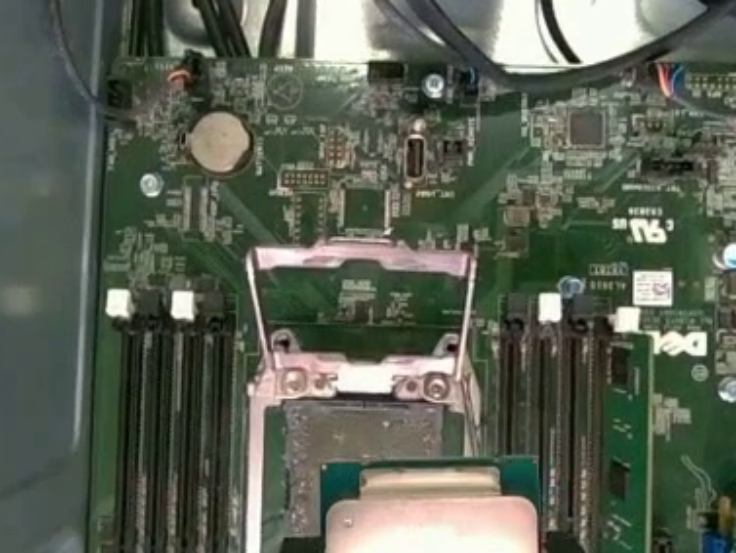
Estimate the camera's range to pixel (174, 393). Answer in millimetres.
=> 257 millimetres from the camera.
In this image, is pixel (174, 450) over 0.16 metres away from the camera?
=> yes
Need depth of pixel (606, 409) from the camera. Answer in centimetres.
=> Somewhere near 24.6 centimetres.
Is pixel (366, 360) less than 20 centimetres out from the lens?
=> no
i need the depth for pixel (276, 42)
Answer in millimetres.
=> 276 millimetres from the camera.
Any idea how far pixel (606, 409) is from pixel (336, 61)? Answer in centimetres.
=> That's roughly 14.5 centimetres.
